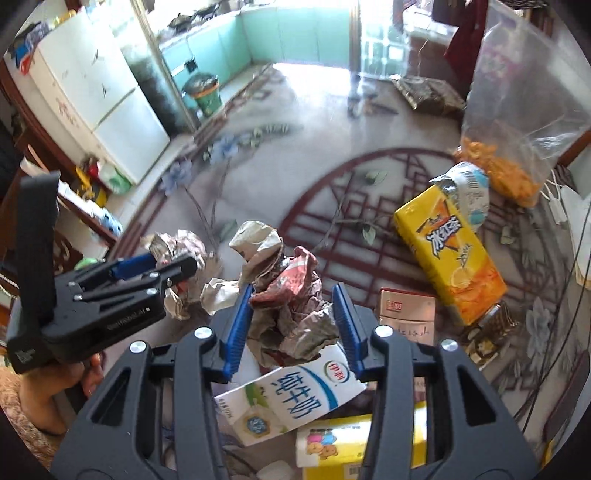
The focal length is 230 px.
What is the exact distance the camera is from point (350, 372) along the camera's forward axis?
0.463ft

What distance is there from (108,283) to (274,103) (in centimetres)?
37.8

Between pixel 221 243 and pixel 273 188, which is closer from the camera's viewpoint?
pixel 221 243

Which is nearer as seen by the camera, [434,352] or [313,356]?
[434,352]

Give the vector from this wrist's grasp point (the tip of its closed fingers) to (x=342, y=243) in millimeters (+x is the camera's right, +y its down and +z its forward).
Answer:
(49, -24, 102)

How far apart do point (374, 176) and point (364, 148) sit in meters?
0.051

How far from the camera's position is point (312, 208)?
0.255 metres

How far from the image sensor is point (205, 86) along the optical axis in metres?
1.445

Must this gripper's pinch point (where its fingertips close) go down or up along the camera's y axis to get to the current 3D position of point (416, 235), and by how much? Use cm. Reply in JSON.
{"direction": "up", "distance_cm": 3.3}

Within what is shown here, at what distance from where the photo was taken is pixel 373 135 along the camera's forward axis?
302mm

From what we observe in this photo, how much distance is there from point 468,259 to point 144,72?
200.7 centimetres

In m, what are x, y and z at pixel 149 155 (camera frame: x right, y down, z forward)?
(-1.132, -0.595, 1.440)

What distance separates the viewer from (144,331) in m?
0.208

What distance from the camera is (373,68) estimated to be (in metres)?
0.768

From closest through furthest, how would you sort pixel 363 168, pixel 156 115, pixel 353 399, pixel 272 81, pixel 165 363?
1. pixel 165 363
2. pixel 353 399
3. pixel 363 168
4. pixel 272 81
5. pixel 156 115

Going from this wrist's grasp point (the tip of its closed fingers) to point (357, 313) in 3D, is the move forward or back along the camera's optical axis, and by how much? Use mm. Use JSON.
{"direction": "back", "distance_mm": 41}

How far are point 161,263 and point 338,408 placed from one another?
0.695 ft

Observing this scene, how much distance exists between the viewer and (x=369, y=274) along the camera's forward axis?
0.699 ft

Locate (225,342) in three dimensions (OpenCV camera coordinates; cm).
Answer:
(-2.4, 4.0, 7.2)

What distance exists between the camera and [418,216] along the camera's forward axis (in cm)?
19.1

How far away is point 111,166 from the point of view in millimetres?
1256

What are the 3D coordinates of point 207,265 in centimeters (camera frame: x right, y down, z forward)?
(-8.5, 3.4, 21.1)

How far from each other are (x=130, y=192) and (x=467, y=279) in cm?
194.0

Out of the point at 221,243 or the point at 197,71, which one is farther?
the point at 197,71

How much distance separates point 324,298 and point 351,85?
0.402m

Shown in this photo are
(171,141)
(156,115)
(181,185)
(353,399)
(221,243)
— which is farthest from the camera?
(171,141)

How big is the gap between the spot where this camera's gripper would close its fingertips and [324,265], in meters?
0.098
